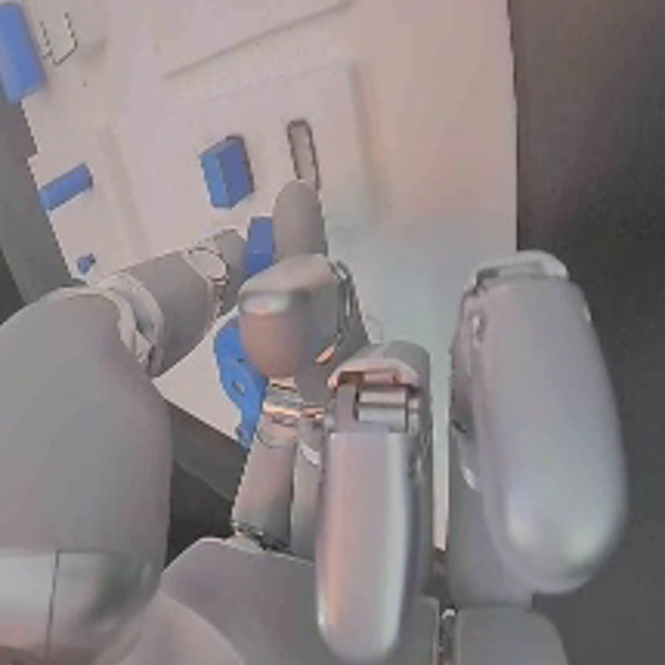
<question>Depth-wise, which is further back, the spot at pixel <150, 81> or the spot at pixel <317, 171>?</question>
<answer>Out of the spot at pixel <150, 81> and the spot at pixel <317, 171>, the one further from the camera is the spot at pixel <150, 81>.</answer>
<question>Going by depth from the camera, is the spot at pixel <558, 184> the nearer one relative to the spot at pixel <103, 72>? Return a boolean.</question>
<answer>true</answer>
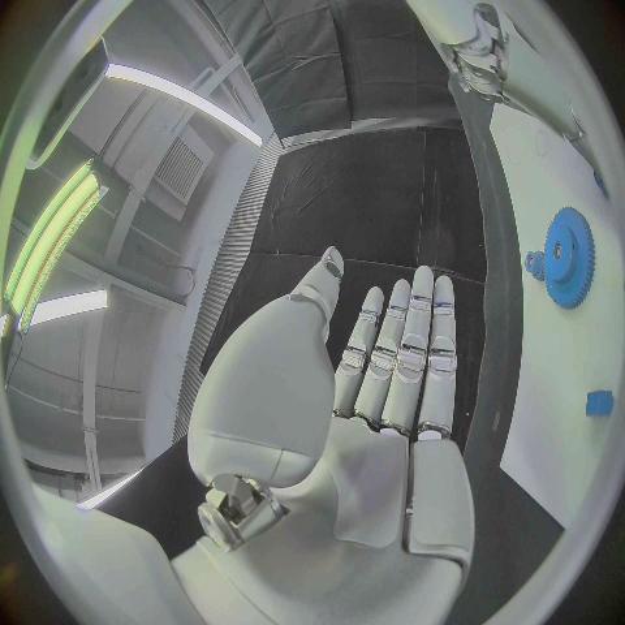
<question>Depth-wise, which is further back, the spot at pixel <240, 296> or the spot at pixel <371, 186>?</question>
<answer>Out of the spot at pixel <240, 296> and the spot at pixel <371, 186>, the one further from the camera is the spot at pixel <240, 296>.</answer>
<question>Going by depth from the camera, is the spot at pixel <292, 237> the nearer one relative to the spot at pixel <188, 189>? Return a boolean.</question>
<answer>true</answer>
